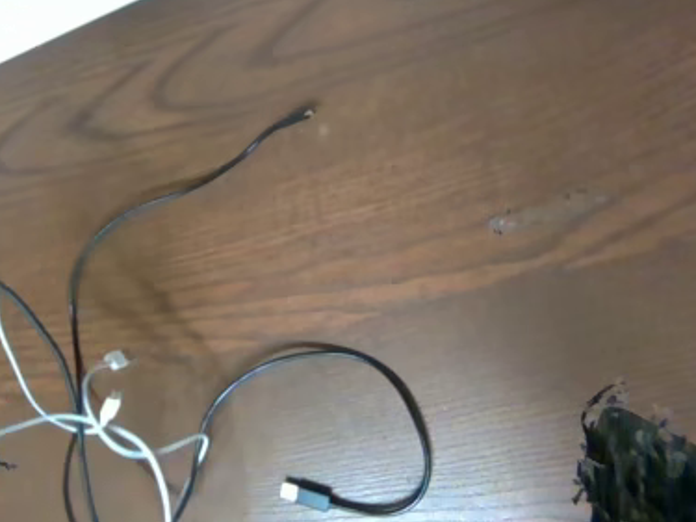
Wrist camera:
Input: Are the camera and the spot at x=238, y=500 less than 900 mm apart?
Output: Yes.
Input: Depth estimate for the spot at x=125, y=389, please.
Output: 529 mm from the camera.
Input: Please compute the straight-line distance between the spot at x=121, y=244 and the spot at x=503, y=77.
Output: roughly 360 mm
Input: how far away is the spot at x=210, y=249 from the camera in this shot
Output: Approximately 525 mm.
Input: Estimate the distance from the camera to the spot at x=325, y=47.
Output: Roughly 521 mm.
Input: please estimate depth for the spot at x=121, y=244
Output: Close to 544 mm.
